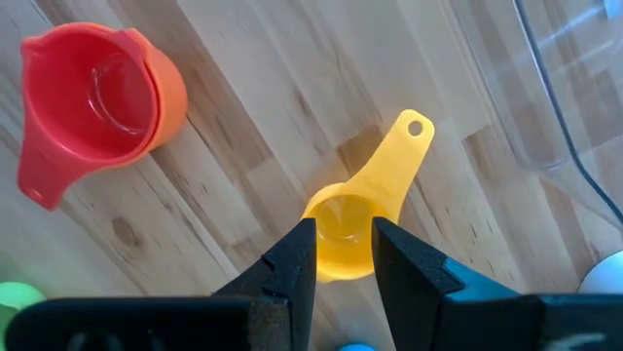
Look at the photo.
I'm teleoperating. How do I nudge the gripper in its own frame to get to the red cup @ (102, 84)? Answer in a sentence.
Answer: Measured from the fingertips in the gripper frame, the red cup @ (102, 84) lies 6.7 inches left, 1.5 inches up and 5.6 inches forward.
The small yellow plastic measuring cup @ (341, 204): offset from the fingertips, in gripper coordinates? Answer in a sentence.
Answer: In the end effector's own frame, reaching the small yellow plastic measuring cup @ (341, 204) takes a move of 0.3 inches right, 2.3 inches down and 5.7 inches forward.
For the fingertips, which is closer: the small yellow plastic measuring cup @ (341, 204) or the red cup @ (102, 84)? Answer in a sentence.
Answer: Between the small yellow plastic measuring cup @ (341, 204) and the red cup @ (102, 84), my fingertips are closest to the small yellow plastic measuring cup.
